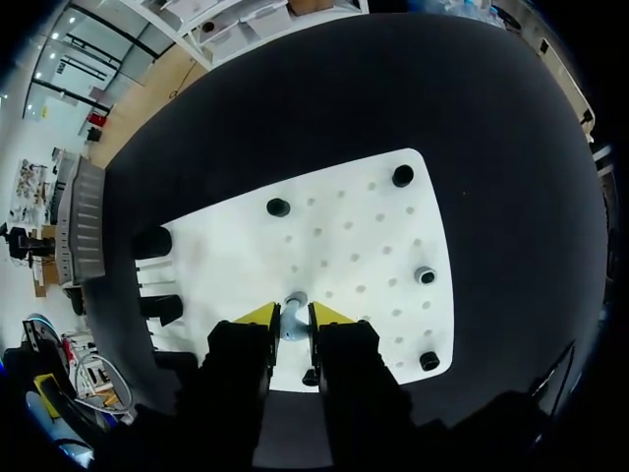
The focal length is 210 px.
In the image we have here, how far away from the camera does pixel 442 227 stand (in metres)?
0.107

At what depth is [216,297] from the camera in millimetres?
148

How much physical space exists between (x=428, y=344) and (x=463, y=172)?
0.118 m

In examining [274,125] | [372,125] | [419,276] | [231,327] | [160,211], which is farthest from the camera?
[160,211]

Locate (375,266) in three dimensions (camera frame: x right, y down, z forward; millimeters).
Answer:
(44, 22, 117)

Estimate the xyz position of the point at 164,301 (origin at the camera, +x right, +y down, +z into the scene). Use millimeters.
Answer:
(-116, 61, 141)

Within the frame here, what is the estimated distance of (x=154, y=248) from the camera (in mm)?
149

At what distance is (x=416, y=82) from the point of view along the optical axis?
118 millimetres

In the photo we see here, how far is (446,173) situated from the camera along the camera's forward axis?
0.111 m

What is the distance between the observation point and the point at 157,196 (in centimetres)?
18.9

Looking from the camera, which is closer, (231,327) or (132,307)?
(231,327)

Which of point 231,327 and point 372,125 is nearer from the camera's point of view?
point 231,327

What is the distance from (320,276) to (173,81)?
7.733 feet

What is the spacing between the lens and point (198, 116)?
0.181 metres

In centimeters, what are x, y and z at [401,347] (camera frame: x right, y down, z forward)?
(6.4, 7.6, 10.7)

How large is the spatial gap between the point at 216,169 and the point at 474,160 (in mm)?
205

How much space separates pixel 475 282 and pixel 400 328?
6.1 centimetres

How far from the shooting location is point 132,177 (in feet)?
0.710

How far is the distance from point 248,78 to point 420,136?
17.0cm

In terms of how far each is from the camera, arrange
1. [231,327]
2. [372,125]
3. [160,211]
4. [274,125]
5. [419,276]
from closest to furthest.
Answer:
[231,327] < [419,276] < [372,125] < [274,125] < [160,211]

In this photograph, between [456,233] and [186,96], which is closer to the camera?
[456,233]

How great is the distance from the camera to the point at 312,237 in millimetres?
129

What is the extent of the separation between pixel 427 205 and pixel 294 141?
0.334 ft
